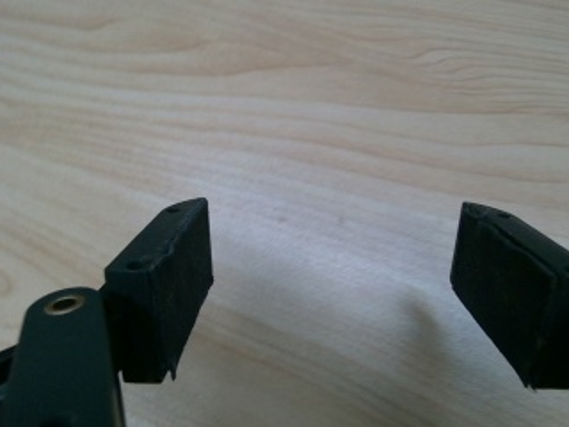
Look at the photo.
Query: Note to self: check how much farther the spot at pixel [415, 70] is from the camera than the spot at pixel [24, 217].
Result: About 0.023 meters further away.
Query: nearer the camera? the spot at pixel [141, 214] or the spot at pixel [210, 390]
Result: The spot at pixel [210, 390].
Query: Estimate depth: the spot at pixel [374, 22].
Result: 0.183 meters from the camera.
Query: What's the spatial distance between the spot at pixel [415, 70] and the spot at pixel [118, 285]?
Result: Best guess: 0.149 meters.
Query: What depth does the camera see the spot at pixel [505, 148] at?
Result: It's 0.141 meters away.
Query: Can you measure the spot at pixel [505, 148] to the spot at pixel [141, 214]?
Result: Around 0.136 meters.
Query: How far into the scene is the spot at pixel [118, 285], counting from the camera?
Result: 0.067 meters from the camera.
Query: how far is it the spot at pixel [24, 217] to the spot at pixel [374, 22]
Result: It comes to 0.170 meters.
